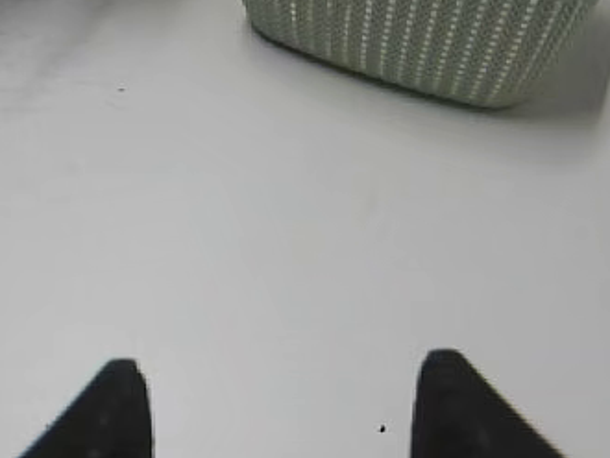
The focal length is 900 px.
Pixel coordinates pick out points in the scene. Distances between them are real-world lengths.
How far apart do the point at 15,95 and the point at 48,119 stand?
26 mm

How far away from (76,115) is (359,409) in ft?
0.713

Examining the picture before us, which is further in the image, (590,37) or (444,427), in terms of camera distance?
(590,37)

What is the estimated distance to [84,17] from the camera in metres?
0.523

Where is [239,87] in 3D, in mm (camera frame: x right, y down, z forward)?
(-36, -77, 496)

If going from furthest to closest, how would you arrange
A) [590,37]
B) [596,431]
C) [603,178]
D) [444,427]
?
[590,37]
[603,178]
[596,431]
[444,427]

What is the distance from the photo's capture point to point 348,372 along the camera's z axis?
1.268 ft

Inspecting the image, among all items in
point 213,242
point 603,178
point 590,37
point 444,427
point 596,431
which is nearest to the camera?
point 444,427

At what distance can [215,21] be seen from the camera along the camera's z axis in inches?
20.90

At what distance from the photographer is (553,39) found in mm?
450

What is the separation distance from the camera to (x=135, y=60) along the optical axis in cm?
50.3

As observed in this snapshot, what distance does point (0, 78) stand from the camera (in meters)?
0.485

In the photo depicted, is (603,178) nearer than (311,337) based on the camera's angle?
No

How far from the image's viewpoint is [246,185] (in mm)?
451

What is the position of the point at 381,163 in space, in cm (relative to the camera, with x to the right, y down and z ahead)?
(3.9, -3.4, 46.7)

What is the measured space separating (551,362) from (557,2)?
0.167 m

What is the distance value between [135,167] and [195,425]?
0.481 ft

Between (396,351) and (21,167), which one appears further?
(21,167)

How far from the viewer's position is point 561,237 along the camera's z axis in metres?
0.445

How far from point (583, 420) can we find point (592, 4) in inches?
7.84

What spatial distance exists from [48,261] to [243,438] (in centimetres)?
12.5

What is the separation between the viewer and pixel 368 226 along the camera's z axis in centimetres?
44.0

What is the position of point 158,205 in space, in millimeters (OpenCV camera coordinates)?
(-71, -11, 438)
